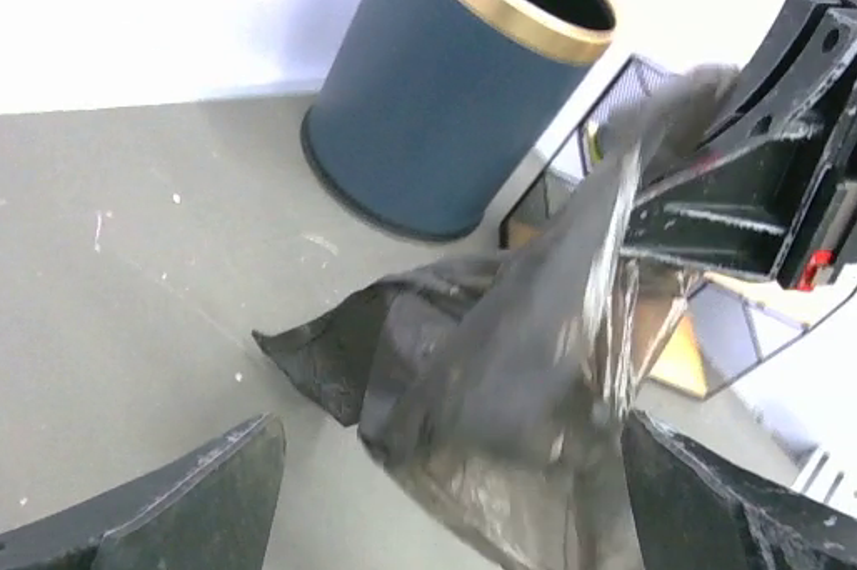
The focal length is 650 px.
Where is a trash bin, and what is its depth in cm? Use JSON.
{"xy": [472, 39], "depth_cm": 53.4}
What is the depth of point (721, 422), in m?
0.804
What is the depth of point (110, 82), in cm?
61.3
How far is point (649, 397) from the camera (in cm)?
76.0
